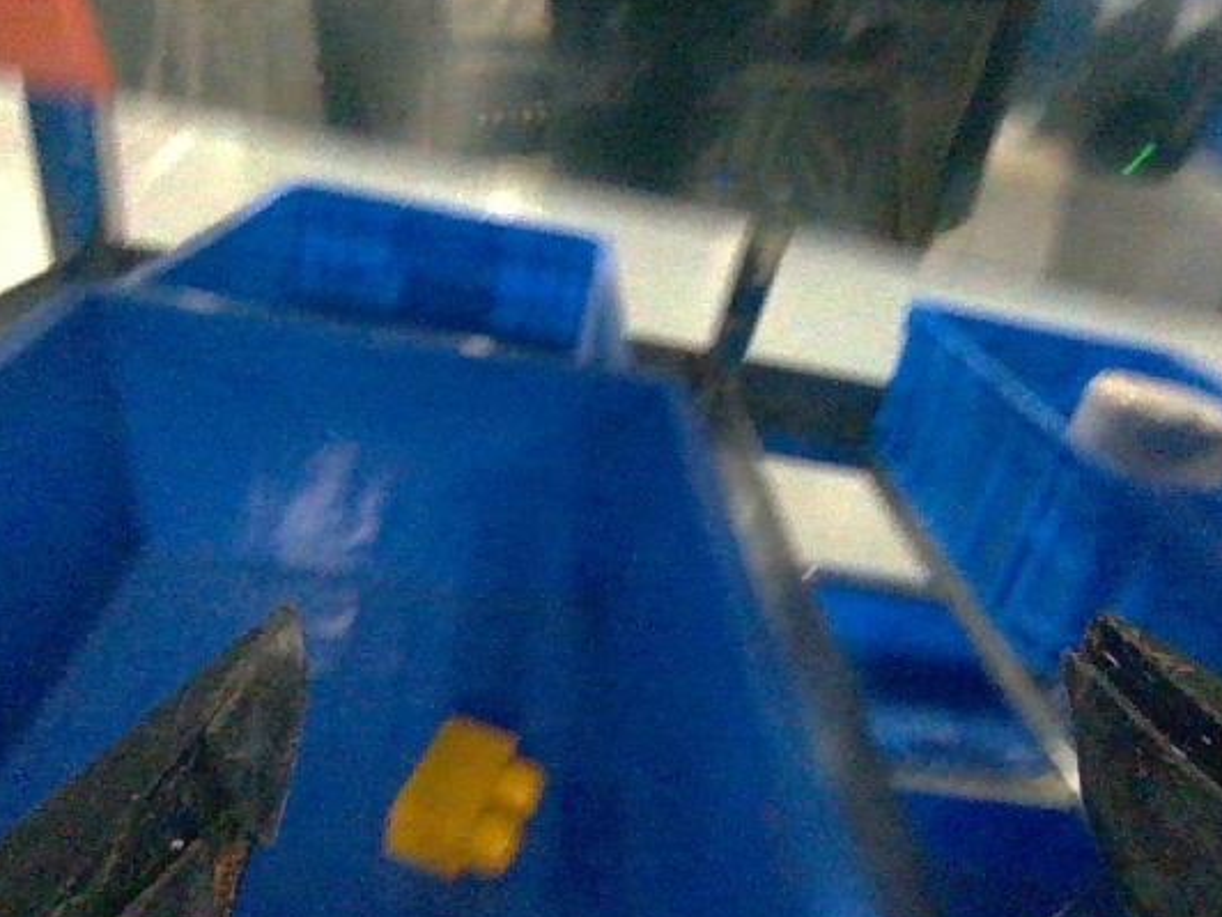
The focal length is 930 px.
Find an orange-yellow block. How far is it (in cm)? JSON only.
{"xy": [462, 798], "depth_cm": 43.3}
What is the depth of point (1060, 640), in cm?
66.6
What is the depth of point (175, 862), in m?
0.073
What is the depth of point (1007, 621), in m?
0.728
